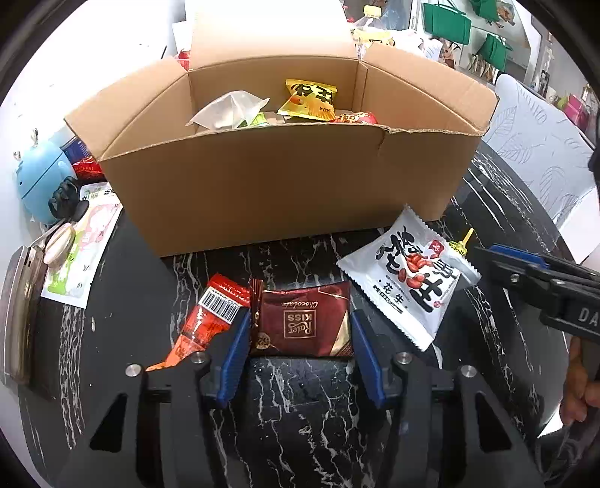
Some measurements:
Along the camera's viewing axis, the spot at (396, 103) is 19.3 cm out.
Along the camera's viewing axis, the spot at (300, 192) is 11.9 cm out.
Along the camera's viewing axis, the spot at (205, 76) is 21.4 cm out.
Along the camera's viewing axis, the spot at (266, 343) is 11.1 cm out.
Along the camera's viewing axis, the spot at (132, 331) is 11.7 cm out.
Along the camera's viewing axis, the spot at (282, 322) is 11.4 cm out.
